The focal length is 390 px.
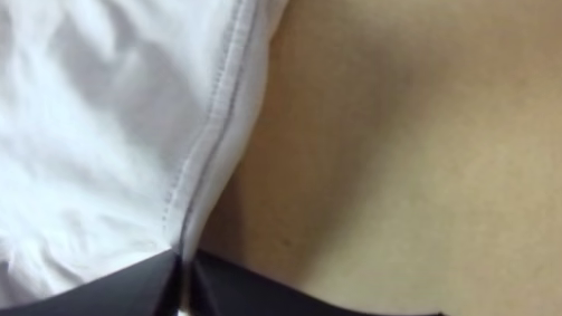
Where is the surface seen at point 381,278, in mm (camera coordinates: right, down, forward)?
(48, 54, 168)

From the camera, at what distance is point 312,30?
0.156 metres

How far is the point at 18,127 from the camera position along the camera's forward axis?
0.531ft

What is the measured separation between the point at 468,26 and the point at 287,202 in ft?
0.371

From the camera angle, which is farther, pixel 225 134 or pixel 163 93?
pixel 163 93

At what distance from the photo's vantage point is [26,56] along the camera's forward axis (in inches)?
6.19

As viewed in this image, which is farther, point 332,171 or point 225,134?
point 332,171

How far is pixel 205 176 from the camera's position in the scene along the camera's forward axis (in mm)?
125

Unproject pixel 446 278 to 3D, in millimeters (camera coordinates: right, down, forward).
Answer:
(81, 55, 164)

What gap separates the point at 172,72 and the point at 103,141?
4.2 cm

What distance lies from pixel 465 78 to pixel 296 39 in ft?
0.248

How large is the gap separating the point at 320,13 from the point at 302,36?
13 millimetres

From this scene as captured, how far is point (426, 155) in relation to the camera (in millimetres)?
158

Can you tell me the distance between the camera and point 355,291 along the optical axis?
0.558 feet

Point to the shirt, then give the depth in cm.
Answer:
[75,105], 15.2 cm

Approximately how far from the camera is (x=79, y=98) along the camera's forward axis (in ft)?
0.496

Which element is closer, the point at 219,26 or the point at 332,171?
the point at 219,26

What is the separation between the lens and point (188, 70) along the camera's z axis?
0.147 meters
